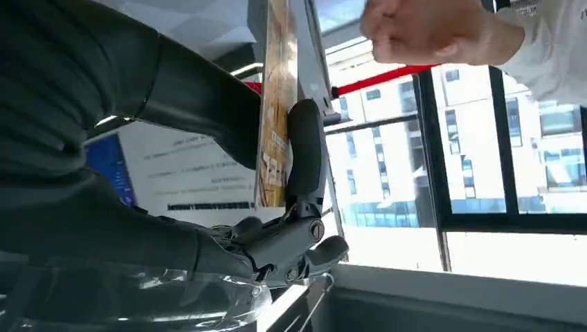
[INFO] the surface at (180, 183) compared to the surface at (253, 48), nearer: The surface at (253, 48)
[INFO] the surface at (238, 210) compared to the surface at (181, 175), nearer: The surface at (238, 210)
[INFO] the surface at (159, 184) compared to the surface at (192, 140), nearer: The surface at (192, 140)
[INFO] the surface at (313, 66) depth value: 1.40 metres
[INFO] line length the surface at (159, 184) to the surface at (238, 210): 1.67 metres
